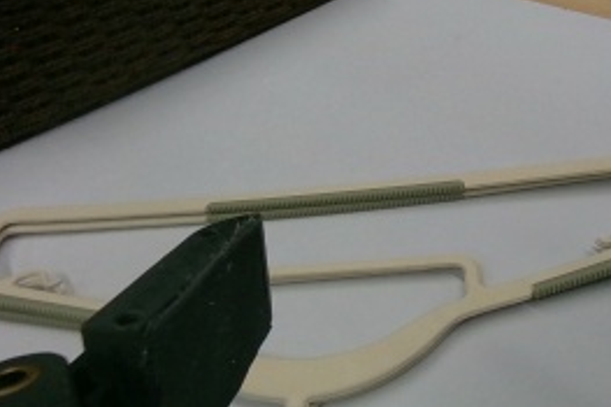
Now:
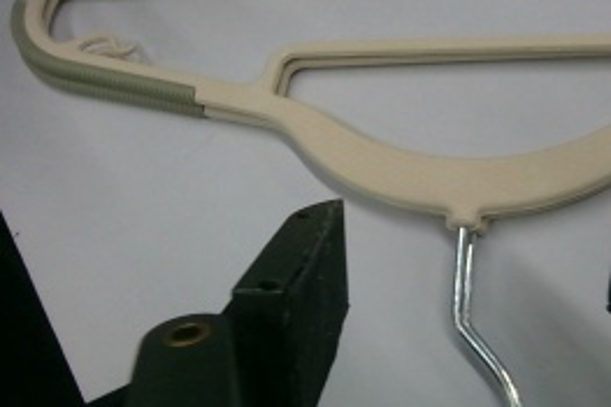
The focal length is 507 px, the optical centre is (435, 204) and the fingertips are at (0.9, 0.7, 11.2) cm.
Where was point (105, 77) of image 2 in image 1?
[33, 308]
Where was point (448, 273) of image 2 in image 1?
out of view
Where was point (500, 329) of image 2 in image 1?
out of view
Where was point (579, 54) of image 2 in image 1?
[391, 272]
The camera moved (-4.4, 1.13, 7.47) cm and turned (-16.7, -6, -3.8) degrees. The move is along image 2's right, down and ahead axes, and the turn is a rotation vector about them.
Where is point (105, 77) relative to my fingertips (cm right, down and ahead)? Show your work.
In image 1: (33, 308)
Lens distortion: small
Without the rotation = (33, 308) rotated by (16.7, 6, 3.8) degrees = (115, 134)
Shift in y = 134 - 77 = 57 px
Pixels from centre = 134 - 204 = -70 px
Depth = (focal length · move down - pixels from centre · move ahead) / shift = (507 · 1.13 - (-70) · 7.47) / 57 = (572.91 - (-522.9)) / 57 = 1095.81 / 57 = 19.2 cm
Right of the camera ≈ -12.6 cm
Down from the camera ≈ -4.9 cm
From the fingertips = (right, down, depth) - fingertips = (-12.6, -4.9, 19.2) - (0.9, 0.7, 11.2) = (-13.5, -5.6, 8.0) cm
Would the fingertips close on that exact spot? no
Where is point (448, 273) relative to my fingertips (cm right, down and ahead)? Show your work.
In image 1: out of view, so can't triangulate
Depth by eye ≈ 14.1 cm
Right of the camera = (x - centre x) · depth / focal length = (448 - 435) · 14.1 / 507 = 0.4 cm
Down from the camera = (y - centre y) · depth / focal length = (273 - 204) · 14.1 / 507 = 1.9 cm
From the fingertips = (right, down, depth) - fingertips = (0.4, 1.9, 14.1) - (0.9, 0.7, 11.2) = (-0.5, 1.2, 2.9) cm
Would the fingertips close on that exact spot? no
